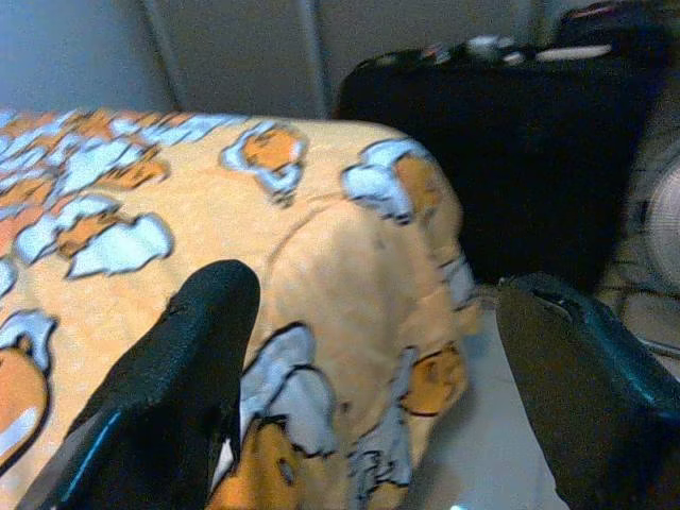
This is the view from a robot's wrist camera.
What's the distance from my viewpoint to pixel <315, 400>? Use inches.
17.0
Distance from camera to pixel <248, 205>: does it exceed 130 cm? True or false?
False.
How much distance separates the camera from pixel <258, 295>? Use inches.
4.1
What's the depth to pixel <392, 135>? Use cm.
72.7
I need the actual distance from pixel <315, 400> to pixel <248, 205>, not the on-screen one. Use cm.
26.2
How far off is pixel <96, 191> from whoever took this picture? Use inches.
25.0
